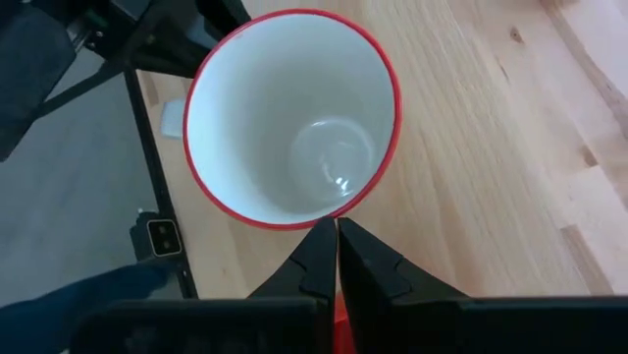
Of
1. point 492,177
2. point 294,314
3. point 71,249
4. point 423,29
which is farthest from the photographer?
point 71,249

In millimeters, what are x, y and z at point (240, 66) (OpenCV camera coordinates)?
(-28, -43, 126)

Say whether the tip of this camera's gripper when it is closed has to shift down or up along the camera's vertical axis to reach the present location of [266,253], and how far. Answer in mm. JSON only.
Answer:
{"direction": "down", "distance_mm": 70}

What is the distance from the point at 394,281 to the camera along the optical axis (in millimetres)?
64

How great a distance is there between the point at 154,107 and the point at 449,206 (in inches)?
15.82

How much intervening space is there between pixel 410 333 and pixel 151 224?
1.213 ft

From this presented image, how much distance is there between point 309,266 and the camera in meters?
0.07

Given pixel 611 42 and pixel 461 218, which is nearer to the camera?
pixel 461 218

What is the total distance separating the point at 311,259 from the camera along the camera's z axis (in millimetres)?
74

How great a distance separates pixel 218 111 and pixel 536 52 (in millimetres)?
358

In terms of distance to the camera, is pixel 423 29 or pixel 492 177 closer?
pixel 492 177

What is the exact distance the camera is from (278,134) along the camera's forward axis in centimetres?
15.5

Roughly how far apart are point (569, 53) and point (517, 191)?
23.8 centimetres

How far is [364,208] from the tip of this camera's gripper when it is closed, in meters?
0.10

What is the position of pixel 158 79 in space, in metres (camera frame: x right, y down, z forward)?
(-0.215, -0.134, 0.442)

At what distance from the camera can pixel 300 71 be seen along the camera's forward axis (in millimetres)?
135

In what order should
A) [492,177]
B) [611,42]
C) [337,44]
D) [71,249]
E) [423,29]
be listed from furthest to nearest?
[71,249]
[611,42]
[423,29]
[492,177]
[337,44]

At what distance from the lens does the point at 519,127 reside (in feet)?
1.08

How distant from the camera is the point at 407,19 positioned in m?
0.22

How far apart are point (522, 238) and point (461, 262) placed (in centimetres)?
3.7

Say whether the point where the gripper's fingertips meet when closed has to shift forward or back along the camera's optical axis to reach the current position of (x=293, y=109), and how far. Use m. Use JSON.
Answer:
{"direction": "forward", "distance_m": 0.042}

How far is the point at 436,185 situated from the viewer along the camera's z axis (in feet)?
0.67

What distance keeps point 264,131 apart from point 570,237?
0.32m

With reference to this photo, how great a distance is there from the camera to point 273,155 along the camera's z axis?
156mm

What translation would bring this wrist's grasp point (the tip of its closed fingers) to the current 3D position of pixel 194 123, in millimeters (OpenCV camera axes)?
(-56, -39, 14)

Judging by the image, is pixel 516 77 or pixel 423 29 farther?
pixel 516 77

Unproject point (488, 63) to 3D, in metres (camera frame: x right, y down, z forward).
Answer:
(0.190, -0.122, 0.344)
